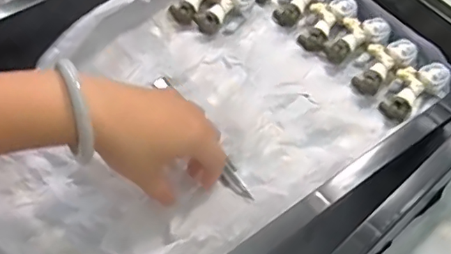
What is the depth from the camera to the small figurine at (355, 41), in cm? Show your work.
Edge pixels: (325, 54), (389, 25)
Physical span parallel to the image plane: about 6.6 cm
Span in pixels = sqrt((389 - 325)^2 + (54 - 25)^2) = 70 px
Focal length: about 510 px
Distance from the camera = focal length * physical span / span in pixels = 510 * 6.6 / 70 = 48.1 cm
